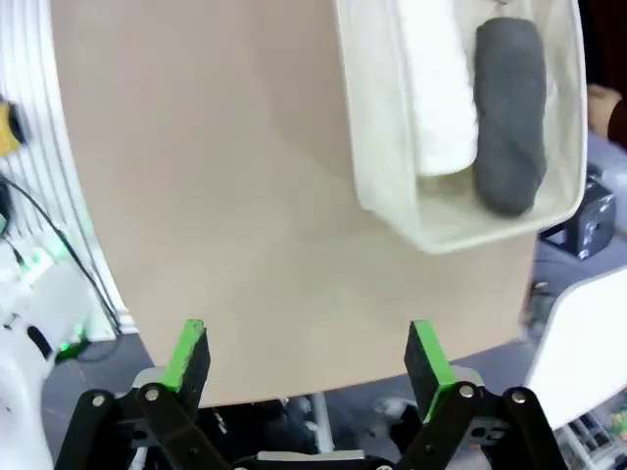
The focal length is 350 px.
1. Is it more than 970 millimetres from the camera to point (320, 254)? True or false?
False.
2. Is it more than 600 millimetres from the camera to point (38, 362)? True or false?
False.
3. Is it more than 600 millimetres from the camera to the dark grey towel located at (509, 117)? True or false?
False.
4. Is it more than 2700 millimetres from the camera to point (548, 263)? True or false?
False.
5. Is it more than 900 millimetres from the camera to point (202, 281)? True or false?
False.
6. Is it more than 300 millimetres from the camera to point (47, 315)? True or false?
True.
